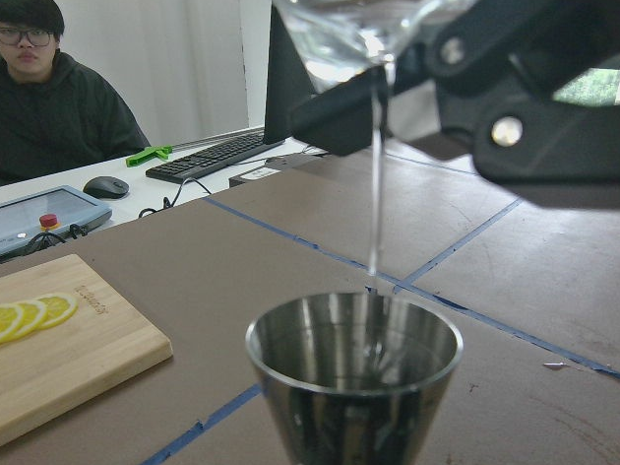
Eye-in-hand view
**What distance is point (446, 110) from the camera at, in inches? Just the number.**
3.4

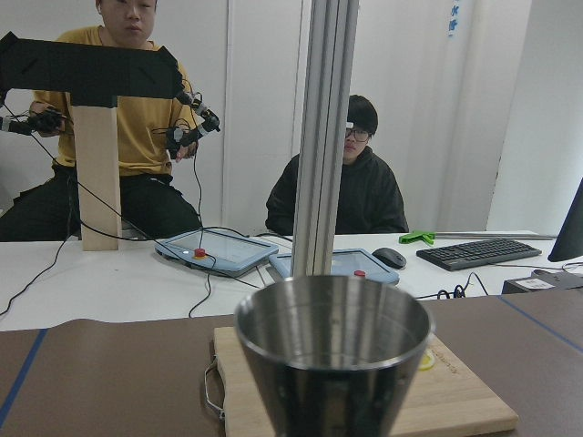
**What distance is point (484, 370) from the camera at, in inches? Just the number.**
23.3

